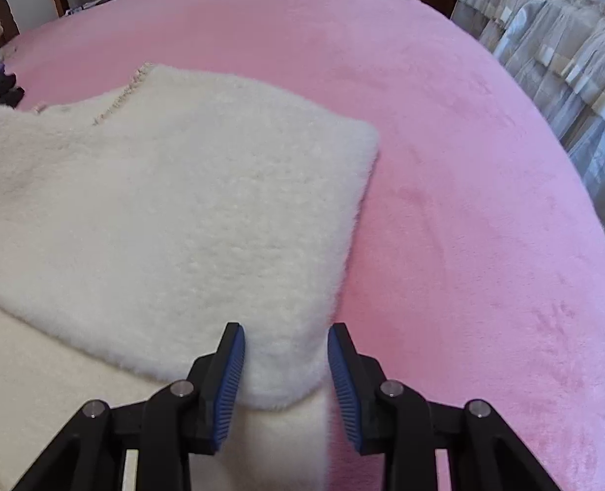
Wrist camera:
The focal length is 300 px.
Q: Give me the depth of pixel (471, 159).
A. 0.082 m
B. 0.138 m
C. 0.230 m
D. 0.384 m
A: C
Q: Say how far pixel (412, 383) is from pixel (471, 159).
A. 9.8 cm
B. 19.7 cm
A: B
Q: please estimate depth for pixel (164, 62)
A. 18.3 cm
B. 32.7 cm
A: B
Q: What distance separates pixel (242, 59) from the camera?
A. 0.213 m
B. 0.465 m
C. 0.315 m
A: C
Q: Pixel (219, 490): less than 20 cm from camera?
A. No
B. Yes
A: B
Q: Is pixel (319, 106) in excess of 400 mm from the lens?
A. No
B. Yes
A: A
